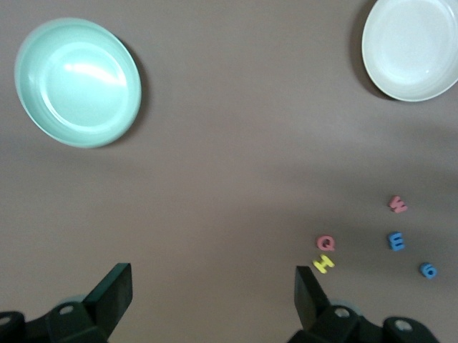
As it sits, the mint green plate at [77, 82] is 0.023 meters tall.
